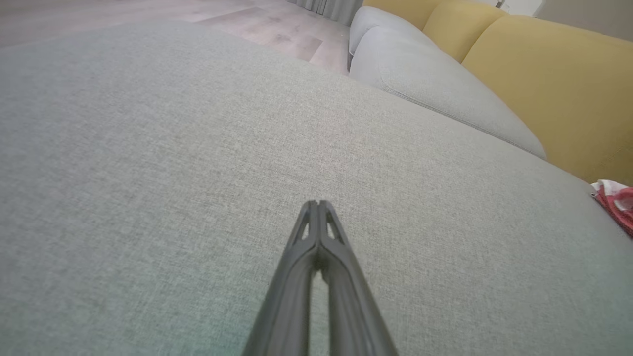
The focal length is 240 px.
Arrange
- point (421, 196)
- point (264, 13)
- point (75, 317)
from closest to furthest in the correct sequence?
point (75, 317)
point (421, 196)
point (264, 13)

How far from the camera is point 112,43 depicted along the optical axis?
0.826 ft

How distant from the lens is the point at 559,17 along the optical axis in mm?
1190

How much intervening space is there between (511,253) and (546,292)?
0.04m

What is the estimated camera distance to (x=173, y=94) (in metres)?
0.21

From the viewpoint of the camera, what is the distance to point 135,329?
105 mm

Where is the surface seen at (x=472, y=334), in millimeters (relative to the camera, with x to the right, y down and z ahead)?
(97, 92, 147)

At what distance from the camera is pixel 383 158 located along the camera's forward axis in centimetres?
23.1

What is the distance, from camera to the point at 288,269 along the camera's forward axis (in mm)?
69

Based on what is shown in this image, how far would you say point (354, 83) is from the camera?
0.38 metres

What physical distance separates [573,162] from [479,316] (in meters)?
0.79

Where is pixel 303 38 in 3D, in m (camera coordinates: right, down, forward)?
(-0.100, -1.212, 1.941)

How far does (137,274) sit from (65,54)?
24.7 cm

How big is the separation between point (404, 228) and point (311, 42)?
2128mm

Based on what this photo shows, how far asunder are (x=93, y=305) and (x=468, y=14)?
6.988ft

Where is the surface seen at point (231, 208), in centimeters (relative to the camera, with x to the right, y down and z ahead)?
(-5.3, 1.3, 15.2)

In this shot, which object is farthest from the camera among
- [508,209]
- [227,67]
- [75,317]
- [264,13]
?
[264,13]

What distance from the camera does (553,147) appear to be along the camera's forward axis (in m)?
0.70

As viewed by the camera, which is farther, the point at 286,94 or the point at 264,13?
the point at 264,13

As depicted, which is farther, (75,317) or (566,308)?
(566,308)

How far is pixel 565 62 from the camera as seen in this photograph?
2.474 feet

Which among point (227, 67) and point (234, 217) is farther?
point (227, 67)

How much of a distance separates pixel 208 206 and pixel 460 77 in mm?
949
